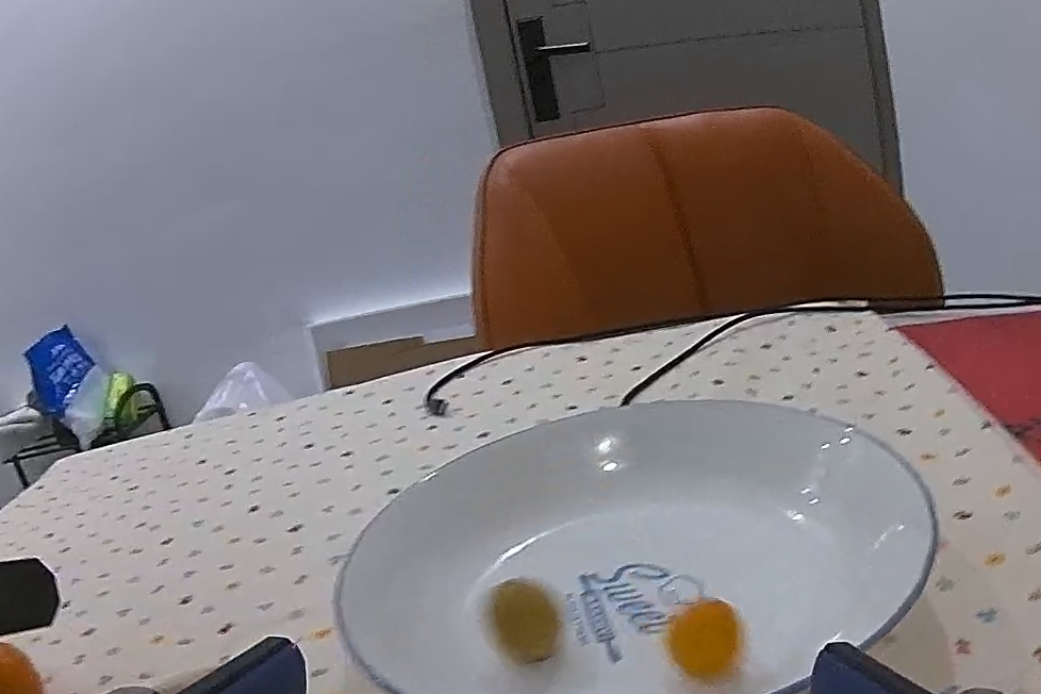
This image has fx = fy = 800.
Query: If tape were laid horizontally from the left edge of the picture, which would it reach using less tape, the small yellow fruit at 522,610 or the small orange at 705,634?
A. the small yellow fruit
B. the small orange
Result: A. the small yellow fruit
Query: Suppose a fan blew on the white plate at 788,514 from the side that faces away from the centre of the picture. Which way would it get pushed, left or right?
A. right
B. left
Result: B. left
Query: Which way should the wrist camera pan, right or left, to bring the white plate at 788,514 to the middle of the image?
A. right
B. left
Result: A. right
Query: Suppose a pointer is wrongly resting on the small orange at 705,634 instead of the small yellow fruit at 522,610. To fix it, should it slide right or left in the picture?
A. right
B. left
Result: B. left
